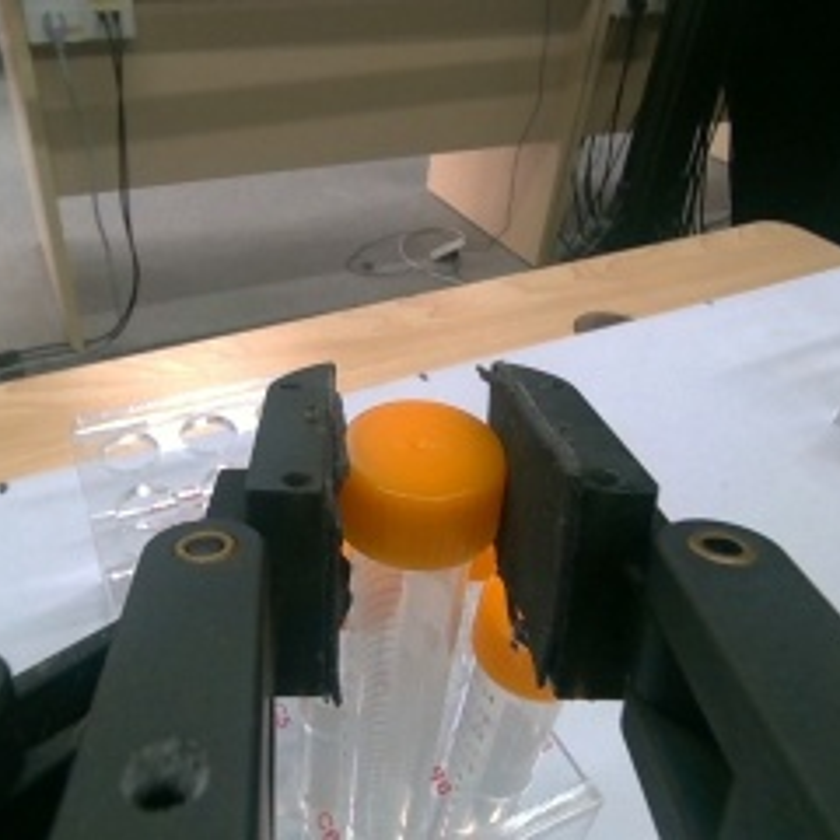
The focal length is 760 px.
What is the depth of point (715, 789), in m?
0.07
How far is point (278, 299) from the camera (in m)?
1.76
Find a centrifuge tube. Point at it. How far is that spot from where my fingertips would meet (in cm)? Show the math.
Where the fingertips would meet: pixel (402, 433), depth: about 11.2 cm
Centrifuge tube: pixel (509, 712), depth: about 11.3 cm
Forward = object depth - fingertip depth = 11.3 - 11.2 = 0.1 cm
Right of the fingertips: about 1.6 cm
Down from the fingertips: about 4.2 cm
Distance = sqrt(forward^2 + right^2 + down^2) = sqrt(0.1^2 + 1.6^2 + 4.2^2) = 4.5 cm
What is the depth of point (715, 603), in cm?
6.4
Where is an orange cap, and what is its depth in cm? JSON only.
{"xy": [425, 481], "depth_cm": 9.7}
